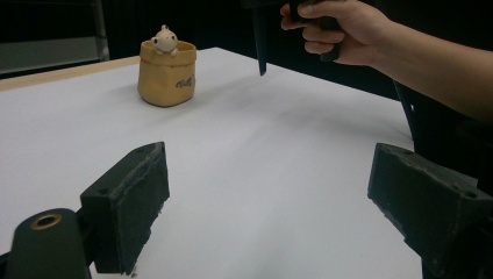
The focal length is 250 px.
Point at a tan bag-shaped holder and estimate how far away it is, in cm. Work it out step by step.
Pixel: (166, 71)
Edges: (139, 72), (195, 74)
Size in the image = √((195 - 139)² + (74 - 72)²) = 56 px
Physical size ≈ 7.6 cm
Distance from the camera = focal length × physical size / size in the image = 250 × 7.6 / 56 = 33.9 cm
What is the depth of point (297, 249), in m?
0.200
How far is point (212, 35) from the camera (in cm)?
102.6
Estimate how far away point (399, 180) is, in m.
0.083
